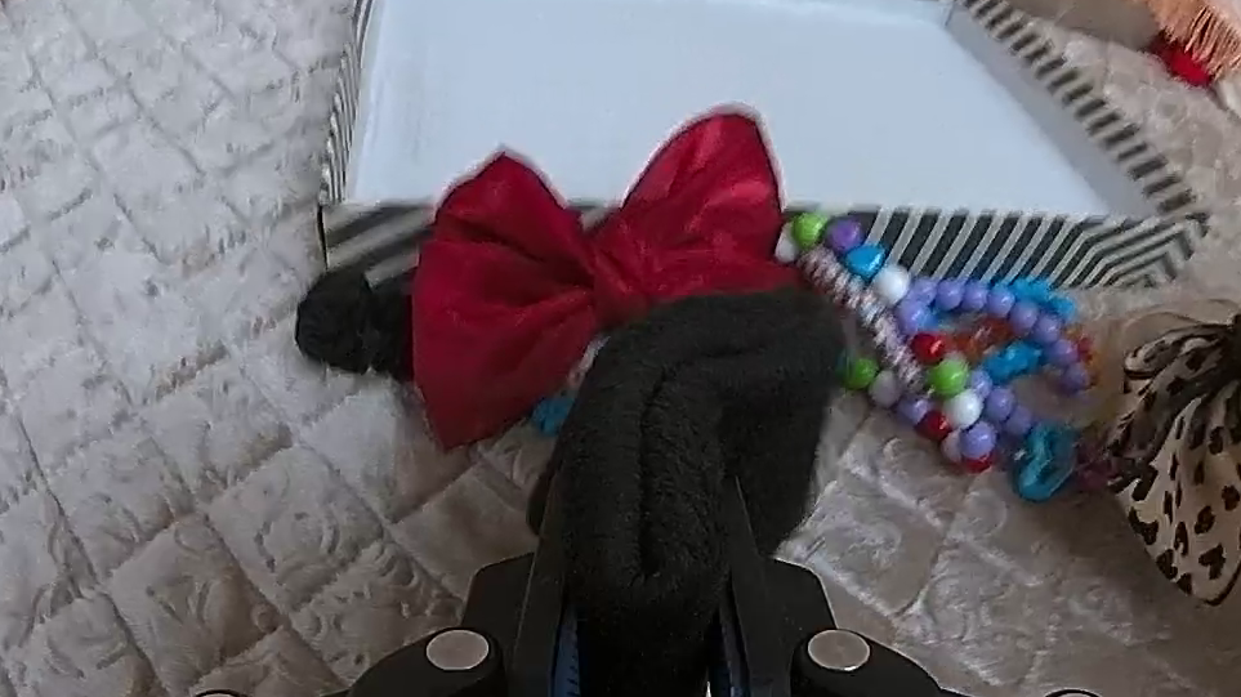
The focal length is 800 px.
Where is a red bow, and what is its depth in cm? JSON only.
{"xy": [517, 281], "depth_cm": 17.4}
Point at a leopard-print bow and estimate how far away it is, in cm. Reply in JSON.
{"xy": [1182, 438], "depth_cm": 16.5}
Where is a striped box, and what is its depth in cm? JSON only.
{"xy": [1083, 253], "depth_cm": 25.4}
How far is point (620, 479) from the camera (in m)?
0.09
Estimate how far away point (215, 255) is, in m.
0.21
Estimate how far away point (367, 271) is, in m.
0.20
